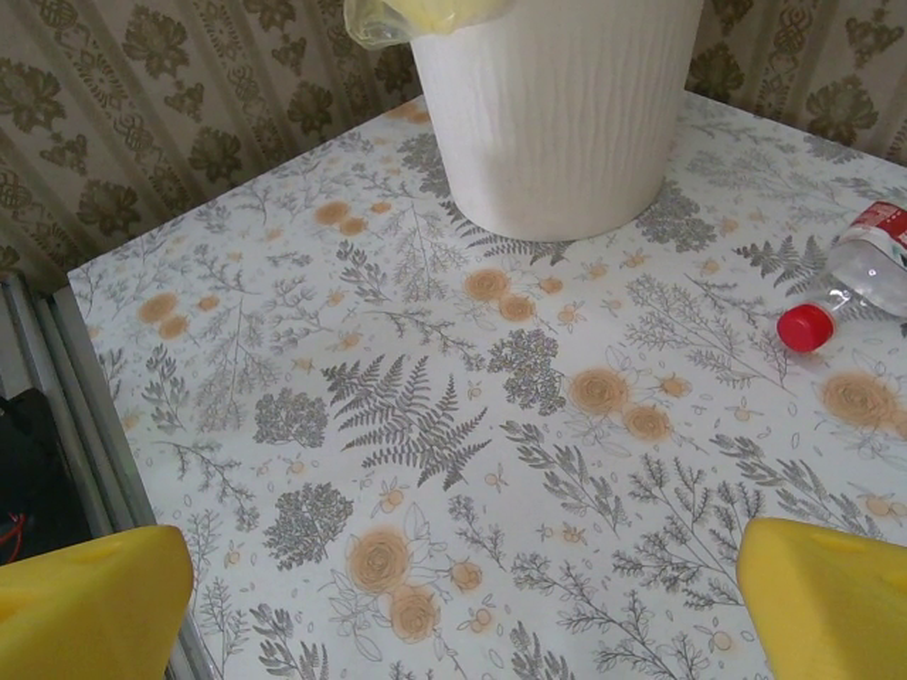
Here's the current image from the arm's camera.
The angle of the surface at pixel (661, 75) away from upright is 4°.
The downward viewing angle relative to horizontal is 49°.
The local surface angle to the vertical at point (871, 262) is 25°.
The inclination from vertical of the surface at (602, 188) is 4°.
